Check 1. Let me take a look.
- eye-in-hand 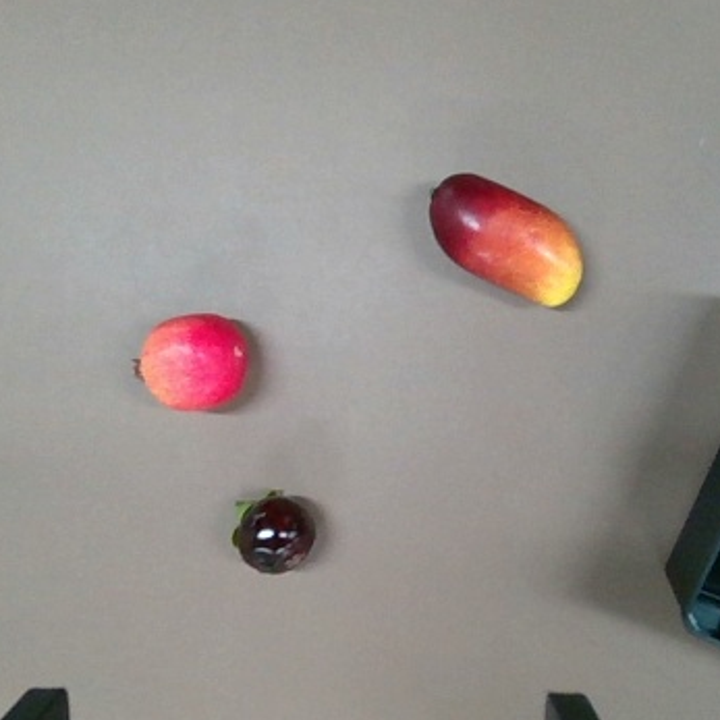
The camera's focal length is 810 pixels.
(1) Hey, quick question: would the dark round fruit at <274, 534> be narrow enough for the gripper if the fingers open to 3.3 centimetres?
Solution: Nope
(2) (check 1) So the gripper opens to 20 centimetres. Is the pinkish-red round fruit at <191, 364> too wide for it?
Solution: Nope
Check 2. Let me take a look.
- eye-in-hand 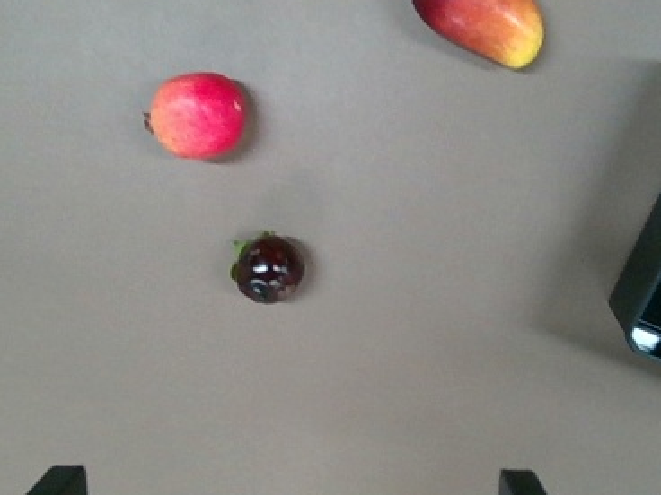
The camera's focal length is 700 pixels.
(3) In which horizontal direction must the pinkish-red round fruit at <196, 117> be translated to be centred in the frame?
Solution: Right
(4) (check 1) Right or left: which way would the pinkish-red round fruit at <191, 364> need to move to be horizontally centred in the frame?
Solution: Right
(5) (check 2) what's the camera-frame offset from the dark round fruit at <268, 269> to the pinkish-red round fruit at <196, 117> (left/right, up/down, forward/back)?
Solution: Left: 5.6 centimetres, up: 12.5 centimetres, back: 3.2 centimetres
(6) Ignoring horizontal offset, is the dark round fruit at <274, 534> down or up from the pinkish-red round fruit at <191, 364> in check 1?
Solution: Down
